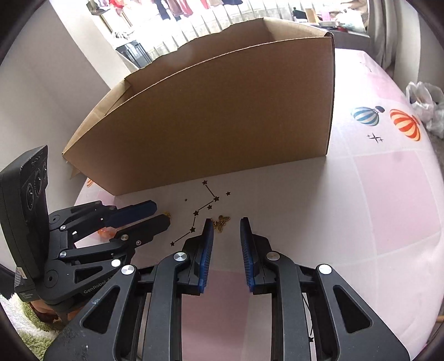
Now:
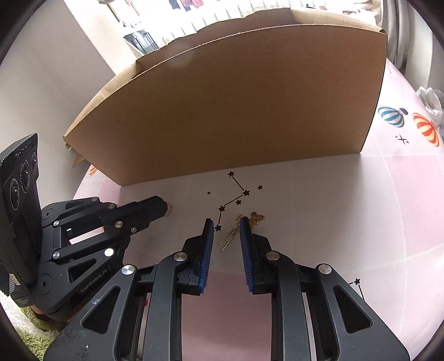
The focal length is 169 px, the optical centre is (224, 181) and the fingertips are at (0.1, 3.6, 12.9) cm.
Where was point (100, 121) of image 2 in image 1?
[95, 139]
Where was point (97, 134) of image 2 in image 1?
[93, 151]
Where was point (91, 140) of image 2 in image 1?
[88, 156]
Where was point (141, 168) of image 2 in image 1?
[132, 179]
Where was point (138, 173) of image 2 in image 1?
[129, 184]
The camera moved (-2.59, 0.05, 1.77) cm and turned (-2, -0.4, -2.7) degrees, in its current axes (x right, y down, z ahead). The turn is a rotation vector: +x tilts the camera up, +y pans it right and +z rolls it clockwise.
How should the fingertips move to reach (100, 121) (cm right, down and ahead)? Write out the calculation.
Match in image 1: (95, 139)
Lens distortion: too large to triangulate
Estimated depth ≈ 11.8 cm
Right of the camera ≈ -11.6 cm
Down from the camera ≈ -5.6 cm
From the fingertips = (right, down, depth) − fingertips = (-11.6, -5.6, 11.8) − (0.1, 3.6, 12.9) = (-11.7, -9.2, -1.1) cm
Between the fingers? no
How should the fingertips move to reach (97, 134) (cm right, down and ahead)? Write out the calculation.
Match in image 1: (93, 151)
Lens distortion: too large to triangulate
Estimated depth ≈ 13.3 cm
Right of the camera ≈ -13.1 cm
Down from the camera ≈ -4.8 cm
From the fingertips = (right, down, depth) − fingertips = (-13.1, -4.8, 13.3) − (0.1, 3.6, 12.9) = (-13.2, -8.4, 0.4) cm
Between the fingers? no
